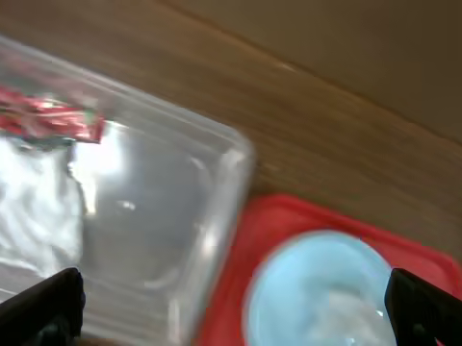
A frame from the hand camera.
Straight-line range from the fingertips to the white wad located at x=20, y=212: 11.6 inches.
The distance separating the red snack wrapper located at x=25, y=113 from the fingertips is 12.5 inches.
